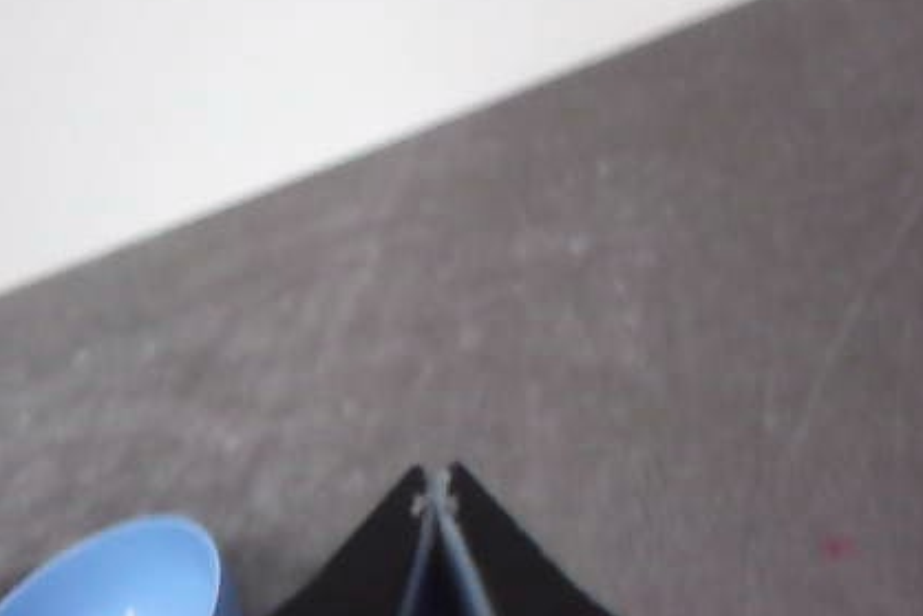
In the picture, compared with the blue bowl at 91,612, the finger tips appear higher.
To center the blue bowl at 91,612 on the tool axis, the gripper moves 15.2 centimeters left and 21.7 centimeters down.
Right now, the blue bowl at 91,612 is 36.2 centimeters from the gripper tips.
